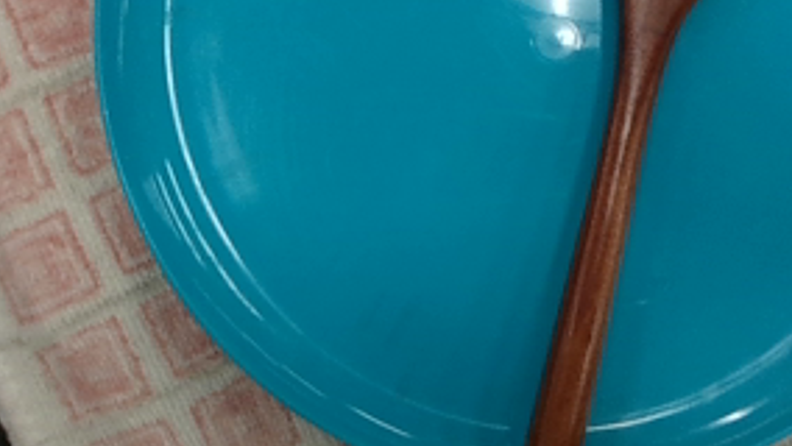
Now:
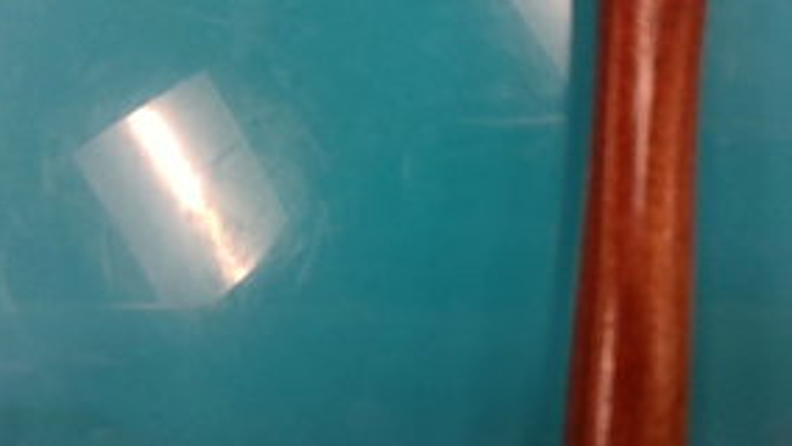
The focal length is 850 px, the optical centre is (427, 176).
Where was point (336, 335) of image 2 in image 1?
[472, 211]
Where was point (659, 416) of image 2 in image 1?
[609, 259]
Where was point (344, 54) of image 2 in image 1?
[496, 87]
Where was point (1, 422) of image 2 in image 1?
[319, 224]
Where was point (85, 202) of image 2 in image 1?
[370, 133]
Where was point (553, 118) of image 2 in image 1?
[583, 131]
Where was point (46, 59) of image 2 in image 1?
[363, 66]
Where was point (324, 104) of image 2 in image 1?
[484, 108]
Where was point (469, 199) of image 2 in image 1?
[541, 161]
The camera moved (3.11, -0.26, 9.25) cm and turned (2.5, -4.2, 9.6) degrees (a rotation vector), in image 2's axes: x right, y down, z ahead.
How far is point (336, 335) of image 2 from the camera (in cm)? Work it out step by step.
In image 1: (472, 211)
Lens distortion: small
Without the rotation = (472, 211) rotated by (-2.5, 4.2, -9.6) degrees = (543, 235)
Parallax in x = 543 - 336 = 207 px
Pixels from centre = 543 - 427 = 116 px
Depth = (focal length × move right - pixels from centre × move ahead) / parallax = (850 × 3.11 - 116 × 9.25) / 207 = (2643.5 - 1073) / 207 = 1570.5 / 207 = 7.6 cm
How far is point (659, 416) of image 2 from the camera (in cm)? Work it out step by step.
In image 1: (609, 259)
Lens distortion: small
Without the rotation = (609, 259) rotated by (-2.5, 4.2, -9.6) degrees = (691, 261)
Parallax in y = 261 - 416 = -155 px
Pixels from centre = 261 - 176 = 85 px
Depth = (focal length × move down - pixels from centre × move ahead) / parallax = (850 × (-0.26) - 85 × 9.25) / (-155) = (-221 - 786.25) / (-155) = -1007.25 / (-155) = 6.5 cm
